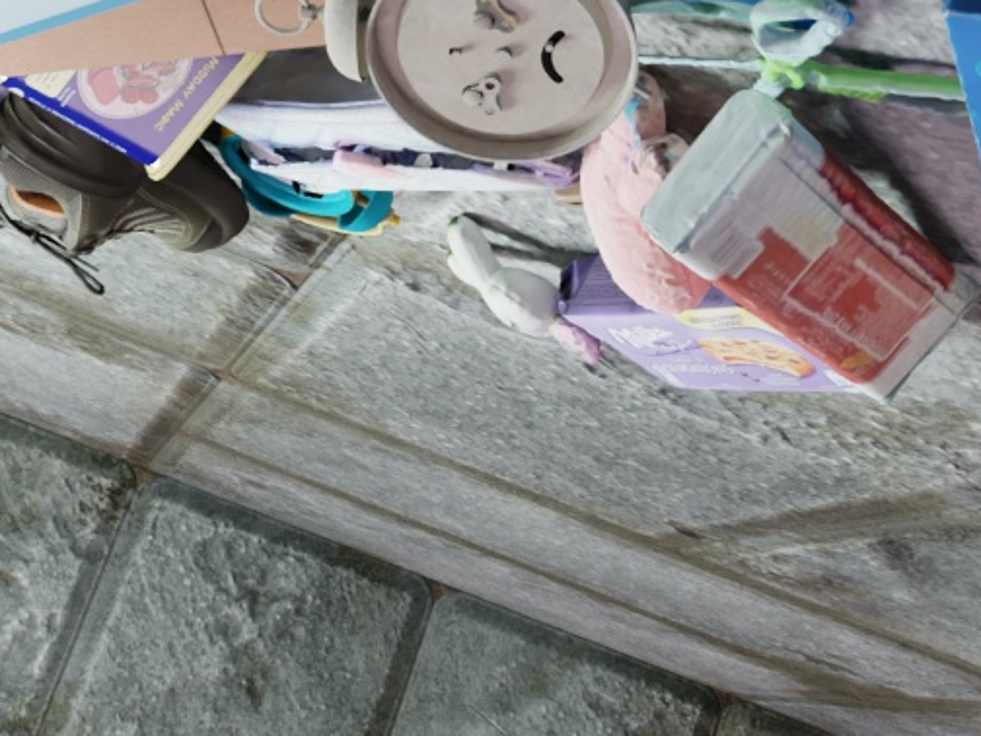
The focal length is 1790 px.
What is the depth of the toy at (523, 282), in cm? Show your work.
Edge pixels: (445, 240), (602, 355)
Real size ≈ 11.8 cm
Size in pixels = √((602 − 445)² + (355 − 240)²) = 195 px
Distance = focal length × real size / size in pixels = 1790 × 11.8 / 195 = 108.3 cm
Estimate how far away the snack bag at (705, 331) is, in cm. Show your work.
Edge pixels: (558, 302), (848, 386)
Real size ≈ 16.7 cm
Size in pixels = √((848 − 558)² + (386 − 302)²) = 302 px
Distance = focal length × real size / size in pixels = 1790 × 16.7 / 302 = 99.0 cm
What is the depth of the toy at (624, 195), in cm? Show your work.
Edge pixels: (640, 75), (680, 313)
Real size ≈ 11.0 cm
Size in pixels = √((680 − 640)² + (313 − 75)²) = 241 px
Distance = focal length × real size / size in pixels = 1790 × 11.0 / 241 = 81.7 cm
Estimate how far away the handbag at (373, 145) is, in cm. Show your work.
Edge pixels: (265, 58), (571, 187)
Real size ≈ 16.3 cm
Size in pixels = √((571 − 265)² + (187 − 58)²) = 332 px
Distance = focal length × real size / size in pixels = 1790 × 16.3 / 332 = 87.9 cm
